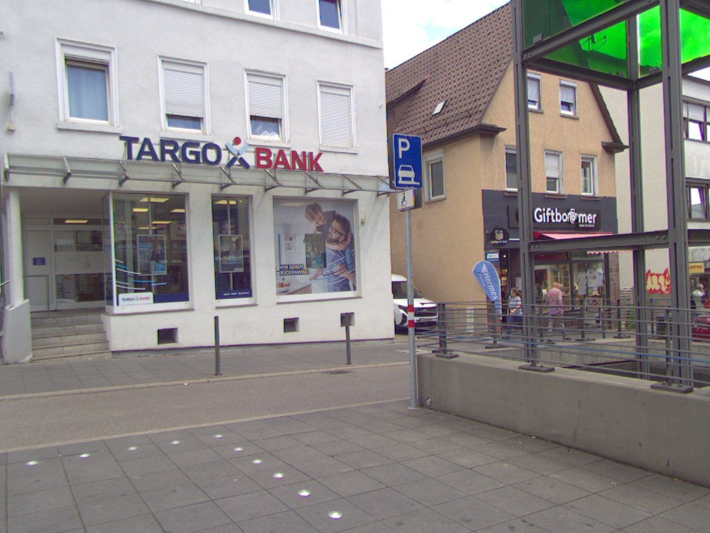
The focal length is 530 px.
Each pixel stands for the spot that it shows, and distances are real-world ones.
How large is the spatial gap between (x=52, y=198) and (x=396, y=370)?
29.3 feet

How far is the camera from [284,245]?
13.3 meters

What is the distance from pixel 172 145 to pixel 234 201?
356 centimetres

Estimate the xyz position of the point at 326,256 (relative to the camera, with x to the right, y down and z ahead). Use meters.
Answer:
(-0.76, -0.26, 14.04)

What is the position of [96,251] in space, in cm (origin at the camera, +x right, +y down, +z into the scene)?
(-727, -41, 1443)

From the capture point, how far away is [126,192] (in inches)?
468

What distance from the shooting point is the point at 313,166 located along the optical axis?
42.4 ft

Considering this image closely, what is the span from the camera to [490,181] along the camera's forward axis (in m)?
17.6

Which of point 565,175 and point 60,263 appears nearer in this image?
point 60,263

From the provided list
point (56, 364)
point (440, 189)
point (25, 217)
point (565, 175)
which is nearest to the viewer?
point (56, 364)

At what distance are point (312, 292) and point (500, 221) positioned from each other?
7.31 meters

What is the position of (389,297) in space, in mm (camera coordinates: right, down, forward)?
(1102, 968, 17311)

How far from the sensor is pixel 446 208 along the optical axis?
722 inches

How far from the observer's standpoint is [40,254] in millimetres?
13639

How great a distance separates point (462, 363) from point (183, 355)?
6911 mm

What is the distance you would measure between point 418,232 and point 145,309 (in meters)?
11.0

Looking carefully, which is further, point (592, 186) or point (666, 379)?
point (592, 186)

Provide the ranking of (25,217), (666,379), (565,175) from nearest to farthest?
(666,379) → (25,217) → (565,175)

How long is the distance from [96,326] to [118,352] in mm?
925

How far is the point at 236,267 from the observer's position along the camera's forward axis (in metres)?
12.7

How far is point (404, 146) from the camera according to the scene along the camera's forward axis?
6.53 m

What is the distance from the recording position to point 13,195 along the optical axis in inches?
392

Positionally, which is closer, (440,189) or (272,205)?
(272,205)
